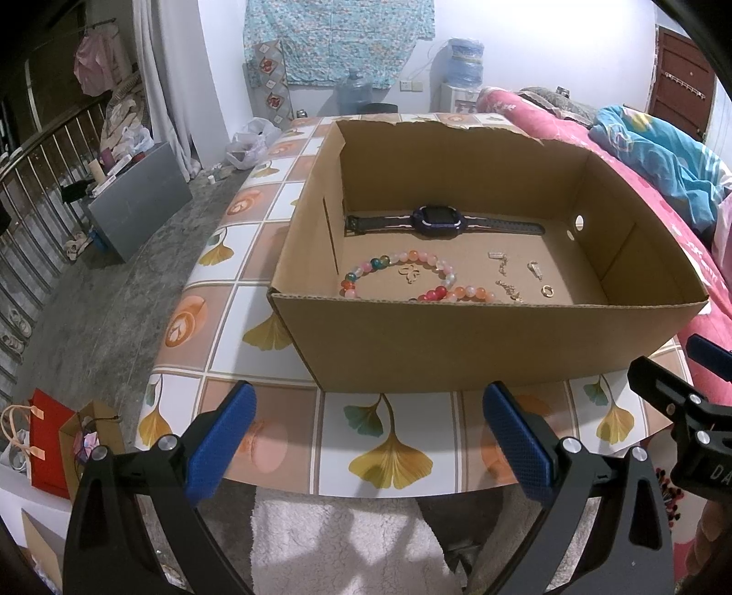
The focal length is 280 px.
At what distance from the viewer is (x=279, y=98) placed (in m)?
1.49

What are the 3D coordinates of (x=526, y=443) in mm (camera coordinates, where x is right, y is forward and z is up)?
(49, 69, -41)

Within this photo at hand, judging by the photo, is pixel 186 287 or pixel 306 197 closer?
pixel 306 197

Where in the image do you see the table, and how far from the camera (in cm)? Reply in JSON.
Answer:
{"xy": [255, 256], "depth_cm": 28.3}

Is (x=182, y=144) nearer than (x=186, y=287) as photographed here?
No

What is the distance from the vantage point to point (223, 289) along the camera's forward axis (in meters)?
0.26

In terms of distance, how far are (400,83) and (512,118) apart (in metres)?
1.50

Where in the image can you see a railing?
[32,183]

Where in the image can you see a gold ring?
(547,290)

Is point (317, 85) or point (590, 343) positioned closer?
point (590, 343)

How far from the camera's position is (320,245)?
193 millimetres

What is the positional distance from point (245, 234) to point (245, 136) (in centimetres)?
158.8

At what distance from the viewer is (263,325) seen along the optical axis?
231 mm

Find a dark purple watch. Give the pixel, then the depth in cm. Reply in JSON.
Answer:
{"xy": [438, 222], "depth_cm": 28.9}

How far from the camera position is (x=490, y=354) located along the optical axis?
14.3cm

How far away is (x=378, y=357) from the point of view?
0.15 metres

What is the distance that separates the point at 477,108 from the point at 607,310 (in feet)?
3.48

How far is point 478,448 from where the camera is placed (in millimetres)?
165

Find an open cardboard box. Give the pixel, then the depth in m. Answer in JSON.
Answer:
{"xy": [479, 338], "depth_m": 0.128}

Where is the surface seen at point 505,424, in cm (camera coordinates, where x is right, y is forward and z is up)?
(4.9, 8.4, -4.1)

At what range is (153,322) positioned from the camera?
2.730 ft

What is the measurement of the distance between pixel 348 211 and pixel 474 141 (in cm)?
16.8
